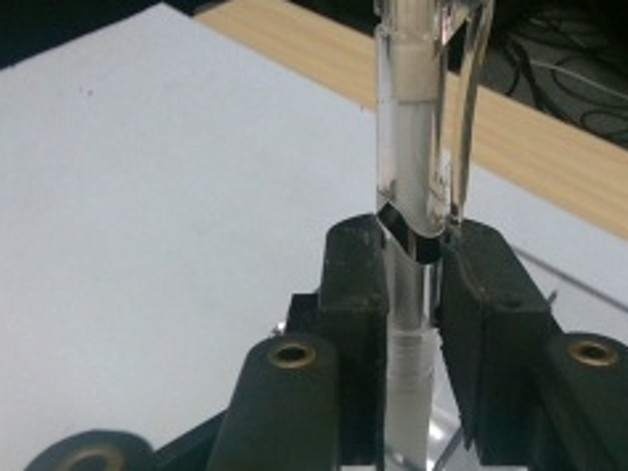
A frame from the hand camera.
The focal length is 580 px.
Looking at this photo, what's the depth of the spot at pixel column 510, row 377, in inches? I'd say 2.9 inches.
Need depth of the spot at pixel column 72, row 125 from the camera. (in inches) That's 13.6 inches.
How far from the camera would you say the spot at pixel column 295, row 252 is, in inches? Roughly 10.9 inches from the viewpoint.
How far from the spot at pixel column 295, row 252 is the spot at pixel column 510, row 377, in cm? About 20.6 centimetres.
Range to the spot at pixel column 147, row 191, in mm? Roughly 307 millimetres.
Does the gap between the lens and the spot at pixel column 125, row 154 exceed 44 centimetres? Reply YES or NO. NO
